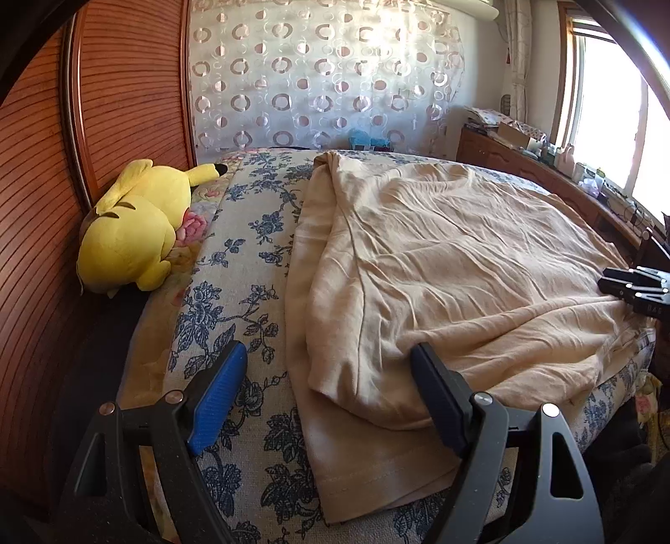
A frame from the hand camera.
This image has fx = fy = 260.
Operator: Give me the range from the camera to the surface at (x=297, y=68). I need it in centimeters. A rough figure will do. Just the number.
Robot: 143
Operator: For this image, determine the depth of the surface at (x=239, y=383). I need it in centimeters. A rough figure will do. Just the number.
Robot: 10
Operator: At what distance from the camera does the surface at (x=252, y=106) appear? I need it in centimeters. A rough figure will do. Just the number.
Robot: 158
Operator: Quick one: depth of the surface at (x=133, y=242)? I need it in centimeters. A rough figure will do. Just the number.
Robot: 39
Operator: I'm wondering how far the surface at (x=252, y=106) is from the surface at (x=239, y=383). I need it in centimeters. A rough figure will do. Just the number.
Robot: 210
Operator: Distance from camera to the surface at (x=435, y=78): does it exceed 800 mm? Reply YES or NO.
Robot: YES
